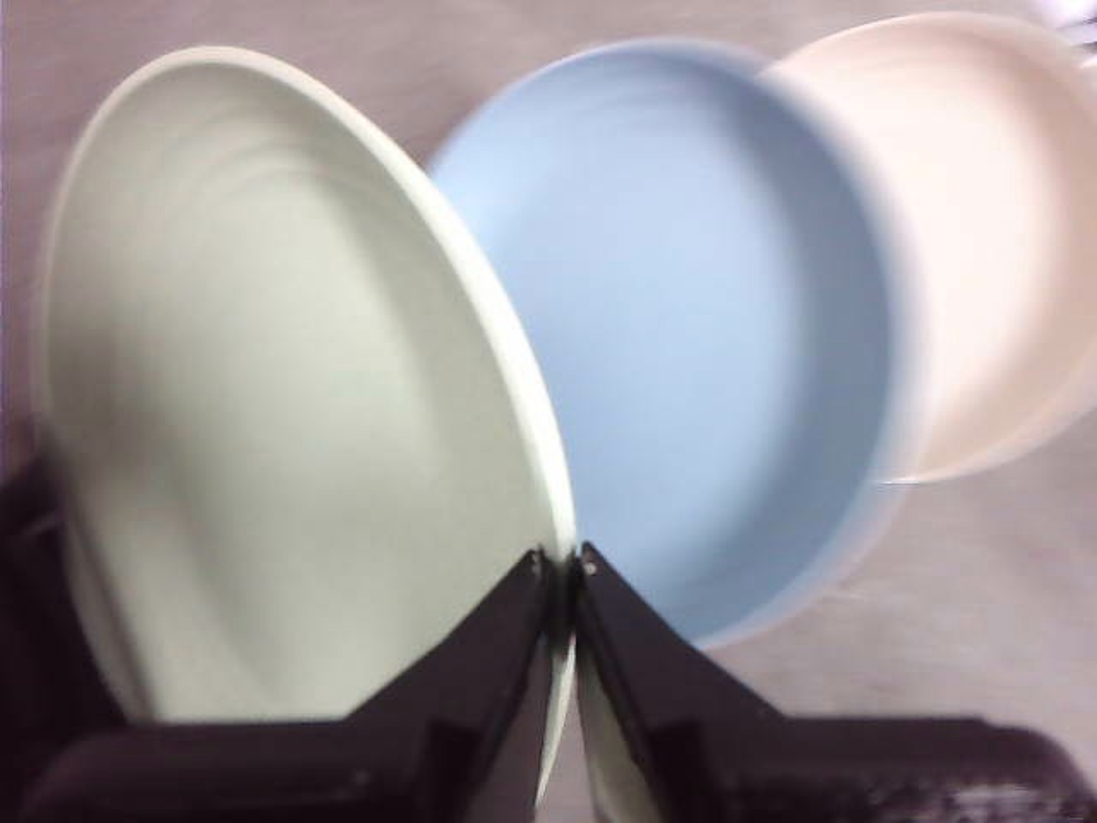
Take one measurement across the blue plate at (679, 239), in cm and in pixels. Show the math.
True size ≈ 18.1 cm
Opposite edges: (593, 52), (815, 590)
Size in the image = sqrt((815 - 593)^2 + (590 - 52)^2) = 582 px
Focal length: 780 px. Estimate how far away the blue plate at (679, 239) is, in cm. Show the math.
Depth = focal length * true size / size in the image = 780 * 18.1 / 582 = 24.3 cm
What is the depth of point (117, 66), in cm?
37.2
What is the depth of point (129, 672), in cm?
22.4
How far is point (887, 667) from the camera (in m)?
0.380
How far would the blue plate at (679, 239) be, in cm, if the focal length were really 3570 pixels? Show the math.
Depth = focal length * true size / size in the image = 3570 * 18.1 / 582 = 111.0 cm
